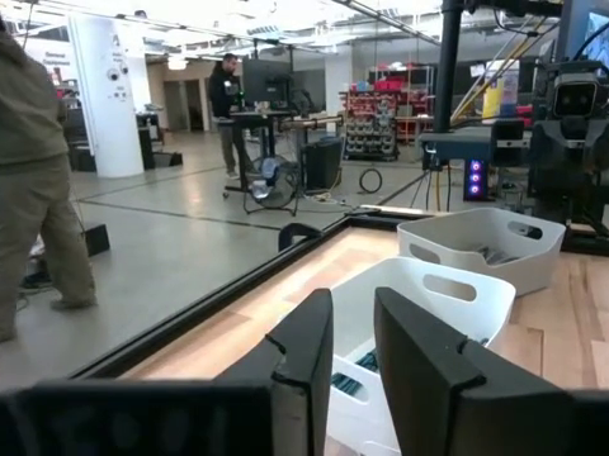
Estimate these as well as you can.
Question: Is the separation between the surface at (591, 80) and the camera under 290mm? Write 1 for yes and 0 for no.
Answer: 0

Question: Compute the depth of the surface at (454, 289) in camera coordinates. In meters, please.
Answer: 0.437

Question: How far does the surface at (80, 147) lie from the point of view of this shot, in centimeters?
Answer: 521.3

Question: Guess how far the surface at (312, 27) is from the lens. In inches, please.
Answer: 183.5

